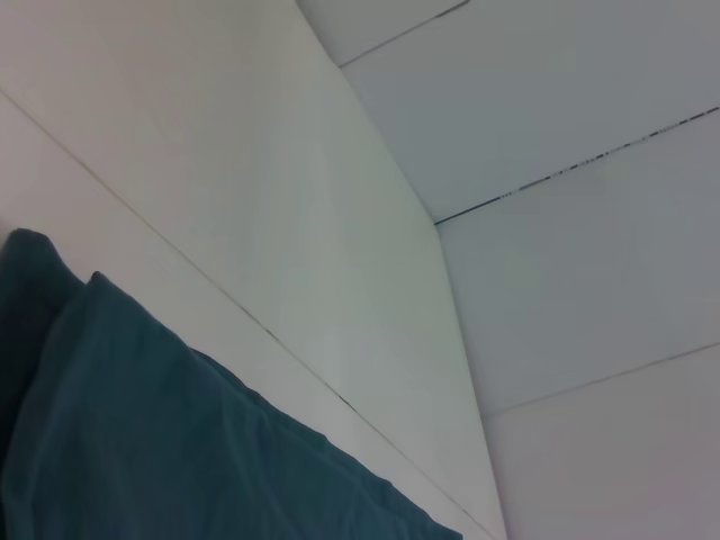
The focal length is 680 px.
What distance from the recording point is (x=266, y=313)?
476 millimetres

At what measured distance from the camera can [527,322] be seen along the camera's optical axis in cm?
105.3

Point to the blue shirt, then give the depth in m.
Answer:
(145, 439), 0.307 m

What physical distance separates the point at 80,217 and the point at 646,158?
979mm

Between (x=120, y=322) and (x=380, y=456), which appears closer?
(x=120, y=322)

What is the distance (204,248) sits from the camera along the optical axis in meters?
0.431

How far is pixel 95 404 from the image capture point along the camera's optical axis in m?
0.282

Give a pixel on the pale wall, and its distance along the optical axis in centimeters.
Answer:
(563, 111), 106.1 centimeters

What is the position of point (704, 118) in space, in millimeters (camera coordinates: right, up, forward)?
(550, 244, 1082)

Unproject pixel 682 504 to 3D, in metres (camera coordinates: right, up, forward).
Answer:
(0.395, -0.276, 0.831)

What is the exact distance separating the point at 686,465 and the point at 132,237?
0.761 metres

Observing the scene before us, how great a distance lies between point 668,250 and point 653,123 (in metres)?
0.223

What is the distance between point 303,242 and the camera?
59.3 centimetres

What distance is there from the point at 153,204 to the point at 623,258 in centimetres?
81.7

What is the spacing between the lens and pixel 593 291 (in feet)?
3.362

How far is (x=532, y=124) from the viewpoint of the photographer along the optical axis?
1074 millimetres

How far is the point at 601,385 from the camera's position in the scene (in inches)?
37.47

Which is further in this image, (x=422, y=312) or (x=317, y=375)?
(x=422, y=312)

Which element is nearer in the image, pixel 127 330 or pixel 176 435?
pixel 127 330
